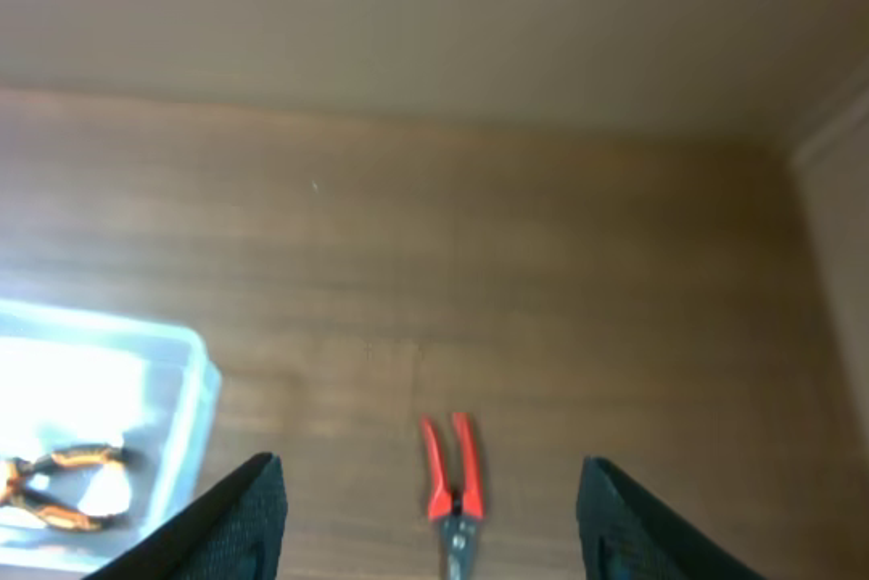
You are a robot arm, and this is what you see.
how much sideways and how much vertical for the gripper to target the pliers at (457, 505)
2.1 centimeters to the right and 31.4 centimeters down
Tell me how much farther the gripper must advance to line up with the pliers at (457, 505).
28.6 centimeters
